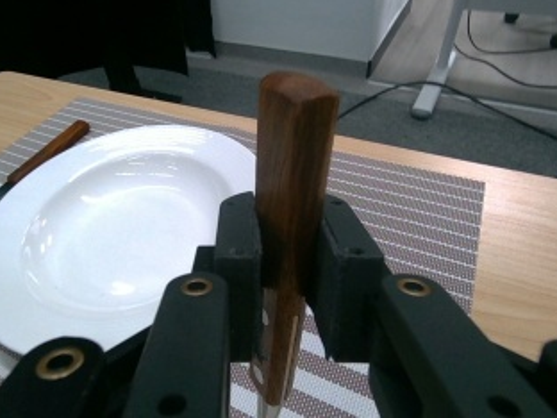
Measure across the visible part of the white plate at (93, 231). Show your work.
Real span ~ 20.9 cm
Opposite edges: (9, 347), (179, 126)
Span in pixels = sqrt((179 - 9)**2 + (347 - 126)**2) = 279 px
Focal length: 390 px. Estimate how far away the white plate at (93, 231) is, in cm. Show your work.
Distance = focal length * real span / span in pixels = 390 * 20.9 / 279 = 29.2 cm
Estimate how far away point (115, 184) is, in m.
0.328
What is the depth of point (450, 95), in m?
1.511
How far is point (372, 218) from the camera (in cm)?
29.2
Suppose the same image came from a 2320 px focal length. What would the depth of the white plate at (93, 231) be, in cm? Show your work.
Distance = focal length * real span / span in pixels = 2320 * 20.9 / 279 = 173.8 cm
